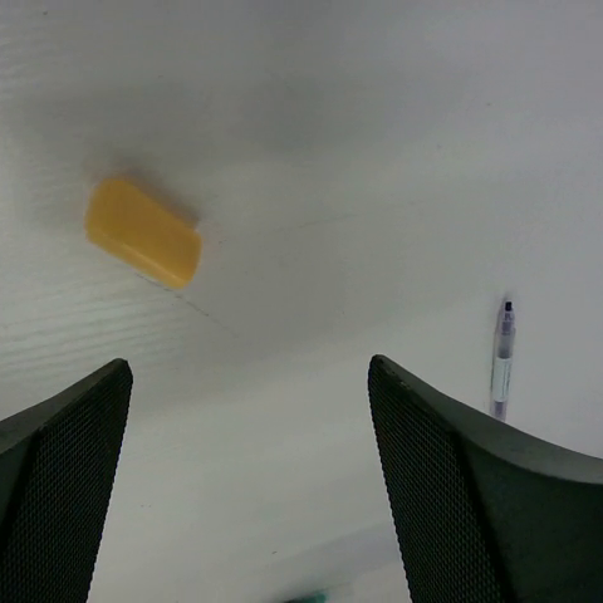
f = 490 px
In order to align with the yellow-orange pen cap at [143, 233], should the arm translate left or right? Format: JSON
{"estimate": "left"}
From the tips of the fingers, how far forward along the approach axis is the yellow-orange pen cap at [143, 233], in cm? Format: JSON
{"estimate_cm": 3.6}
